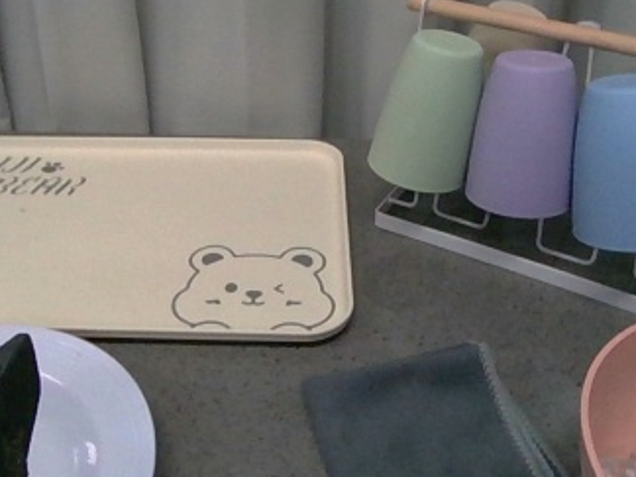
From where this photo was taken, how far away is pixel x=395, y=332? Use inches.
22.1in
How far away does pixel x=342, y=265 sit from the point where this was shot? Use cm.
61.8cm
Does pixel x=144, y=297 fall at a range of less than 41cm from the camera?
no
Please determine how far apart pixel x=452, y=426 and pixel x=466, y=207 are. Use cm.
24.6cm
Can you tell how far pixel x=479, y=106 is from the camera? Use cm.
58.6cm
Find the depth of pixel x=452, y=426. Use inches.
18.8in
